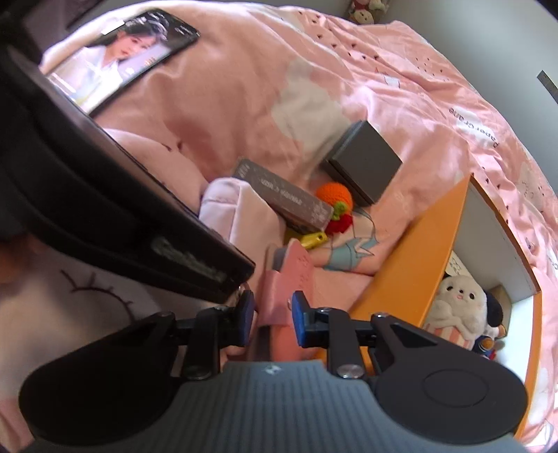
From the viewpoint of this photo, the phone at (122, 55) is 15.3 centimeters away.
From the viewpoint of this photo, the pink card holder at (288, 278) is 17.2 centimeters away.
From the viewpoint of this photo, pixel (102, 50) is 14.4 centimeters away.
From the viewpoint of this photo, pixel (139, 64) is 15.8 centimeters away.
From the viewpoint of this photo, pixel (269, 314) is 14.4 centimeters away.
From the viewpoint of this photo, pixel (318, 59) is 32.9 centimeters away.
